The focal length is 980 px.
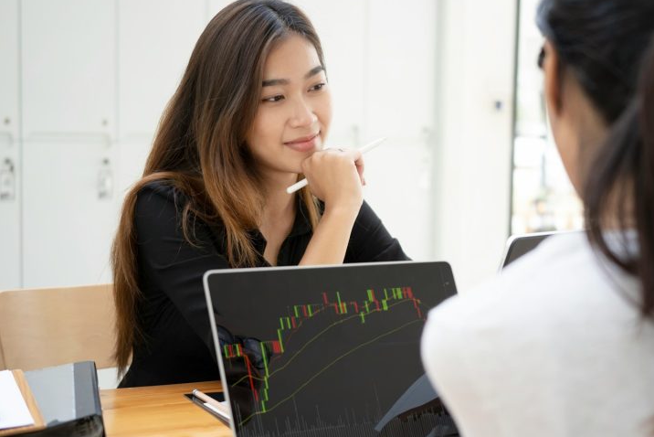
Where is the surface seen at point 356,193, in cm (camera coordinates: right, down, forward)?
(6, -5, 182)

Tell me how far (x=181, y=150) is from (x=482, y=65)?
2788 millimetres

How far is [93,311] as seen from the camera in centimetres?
179

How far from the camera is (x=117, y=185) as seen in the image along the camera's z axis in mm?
3776

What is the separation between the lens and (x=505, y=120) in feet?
14.8

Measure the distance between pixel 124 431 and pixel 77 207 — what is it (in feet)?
8.60

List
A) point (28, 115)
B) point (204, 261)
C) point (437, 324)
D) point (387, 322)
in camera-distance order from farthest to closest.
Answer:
1. point (28, 115)
2. point (204, 261)
3. point (387, 322)
4. point (437, 324)

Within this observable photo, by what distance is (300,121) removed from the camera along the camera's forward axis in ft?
5.88

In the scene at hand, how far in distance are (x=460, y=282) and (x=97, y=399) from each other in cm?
339

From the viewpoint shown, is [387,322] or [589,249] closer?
[589,249]

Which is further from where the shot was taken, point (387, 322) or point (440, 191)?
point (440, 191)

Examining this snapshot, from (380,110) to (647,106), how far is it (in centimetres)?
370

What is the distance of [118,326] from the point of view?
5.74 ft

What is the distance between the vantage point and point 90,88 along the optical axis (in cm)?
369

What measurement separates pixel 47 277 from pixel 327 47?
4.79 feet

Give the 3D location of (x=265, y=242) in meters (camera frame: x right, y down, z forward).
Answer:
(-0.11, 0.05, 1.84)

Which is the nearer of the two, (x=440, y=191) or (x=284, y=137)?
(x=284, y=137)

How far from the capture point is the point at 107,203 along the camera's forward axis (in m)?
3.75

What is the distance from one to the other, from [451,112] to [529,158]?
548 mm

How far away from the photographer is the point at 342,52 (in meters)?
4.18

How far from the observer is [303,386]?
1.05m

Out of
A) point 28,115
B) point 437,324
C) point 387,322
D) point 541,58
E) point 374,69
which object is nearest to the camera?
point 437,324

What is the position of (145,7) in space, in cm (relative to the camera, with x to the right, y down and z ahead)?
(-68, -79, 375)
